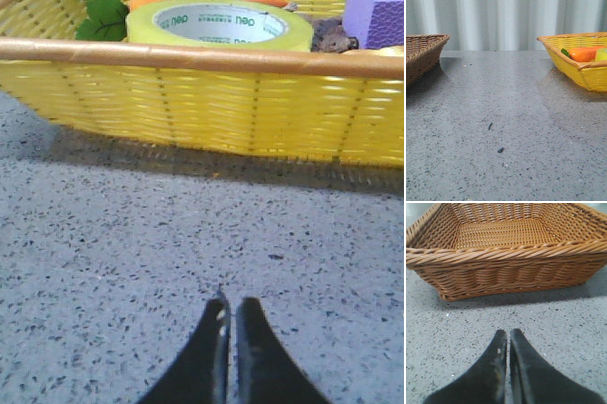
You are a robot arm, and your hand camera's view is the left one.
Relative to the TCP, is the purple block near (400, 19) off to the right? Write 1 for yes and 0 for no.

1

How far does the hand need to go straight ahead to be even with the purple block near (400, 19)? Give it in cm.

23.8 cm.

